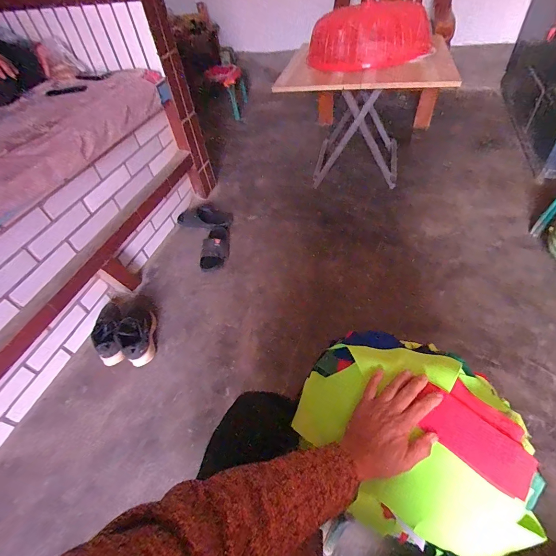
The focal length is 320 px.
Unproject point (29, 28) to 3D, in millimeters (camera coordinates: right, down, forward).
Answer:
(-911, -916, 1162)

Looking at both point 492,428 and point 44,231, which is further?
point 44,231

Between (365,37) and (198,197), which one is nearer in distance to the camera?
(365,37)

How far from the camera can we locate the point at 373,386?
18.89 inches

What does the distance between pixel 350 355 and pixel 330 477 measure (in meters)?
0.201

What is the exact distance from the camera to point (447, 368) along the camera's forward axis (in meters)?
0.496

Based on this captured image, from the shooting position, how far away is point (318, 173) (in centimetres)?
157.7

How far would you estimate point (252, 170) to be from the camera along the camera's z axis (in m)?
1.800

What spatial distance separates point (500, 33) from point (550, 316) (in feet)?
6.544

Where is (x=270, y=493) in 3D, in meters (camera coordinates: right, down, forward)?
(-0.009, 0.244, 0.357)

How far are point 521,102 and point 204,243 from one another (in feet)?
6.158

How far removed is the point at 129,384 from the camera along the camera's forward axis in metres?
1.035

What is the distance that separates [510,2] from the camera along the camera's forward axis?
6.307 feet

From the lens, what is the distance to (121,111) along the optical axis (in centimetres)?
111.5

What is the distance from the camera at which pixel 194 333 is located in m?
1.135

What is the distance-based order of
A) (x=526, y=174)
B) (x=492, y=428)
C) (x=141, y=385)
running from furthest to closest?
(x=526, y=174)
(x=141, y=385)
(x=492, y=428)

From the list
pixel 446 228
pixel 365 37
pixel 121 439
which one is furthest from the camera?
pixel 446 228

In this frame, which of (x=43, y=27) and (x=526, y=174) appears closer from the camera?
(x=43, y=27)

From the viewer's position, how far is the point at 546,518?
722 millimetres

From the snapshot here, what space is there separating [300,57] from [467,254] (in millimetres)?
1124

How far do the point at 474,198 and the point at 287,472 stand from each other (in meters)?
1.580

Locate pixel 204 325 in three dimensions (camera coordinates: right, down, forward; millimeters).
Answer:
(-268, 175, 1160)

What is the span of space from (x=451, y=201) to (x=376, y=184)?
0.362m
